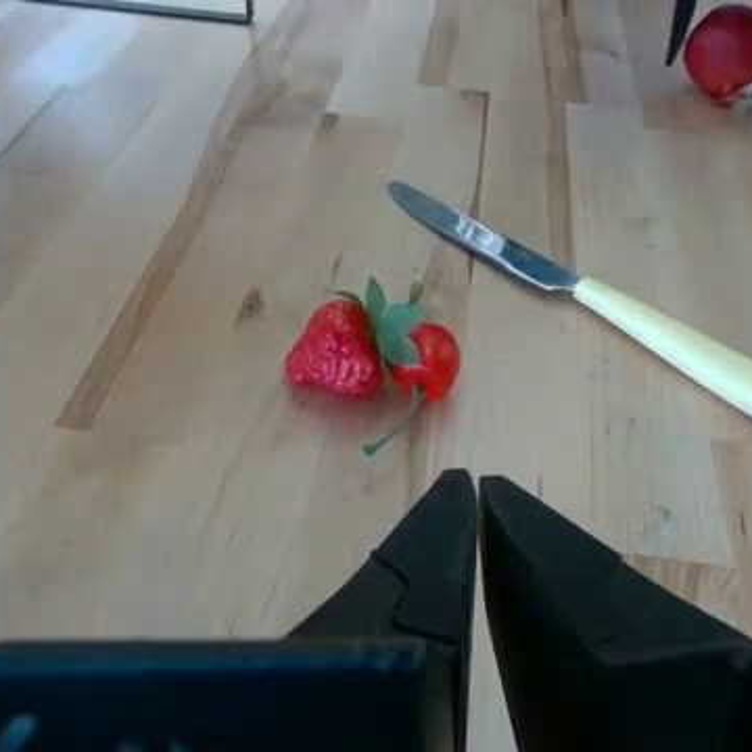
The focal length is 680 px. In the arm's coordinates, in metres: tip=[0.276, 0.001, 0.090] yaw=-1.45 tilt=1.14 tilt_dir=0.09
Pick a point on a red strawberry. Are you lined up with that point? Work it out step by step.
Red strawberry: at (333, 362)
Spot straight below the gripper: (430, 705)
Offset right in the picture: about -0.032 m
Offset up in the picture: about 0.098 m
Picture right, in the arm's axes = (cos(yaw), sin(yaw)) = (cos(-1.45), sin(-1.45)) = (0.121, -0.993)
Picture up, in the arm's axes = (-sin(yaw), cos(yaw)) = (0.993, 0.121)
Move = offset right * picture right + offset up * picture up = -0.032 * (0.121, -0.993) + 0.098 * (0.993, 0.121) = (0.093, 0.044) m
Goal = tip + move = (0.276, 0.001) + (0.093, 0.044) = (0.369, 0.045) m
Distance to move = sqrt(0.093^2 + 0.044^2) = 0.103 m
Lined up (within 0.02 m)? 0.103 >= 0.02, so no
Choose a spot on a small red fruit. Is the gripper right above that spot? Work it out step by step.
Small red fruit: at (727, 51)
Spot straight below the gripper: (430, 705)
Offset right in the picture: about 0.168 m
Offset up in the picture: about 0.337 m
Picture right, in the arm's axes = (cos(yaw), sin(yaw)) = (cos(-1.45), sin(-1.45)) = (0.121, -0.993)
Picture up, in the arm's axes = (-sin(yaw), cos(yaw)) = (0.993, 0.121)
Move = offset right * picture right + offset up * picture up = 0.168 * (0.121, -0.993) + 0.337 * (0.993, 0.121) = (0.355, -0.126) m
Goal = tip + move = (0.276, 0.001) + (0.355, -0.126) = (0.631, -0.125) m
Distance to move = sqrt(0.355^2 + (-0.126)^2) = 0.377 m
Lined up (within 0.02 m)? 0.377 >= 0.02, so no
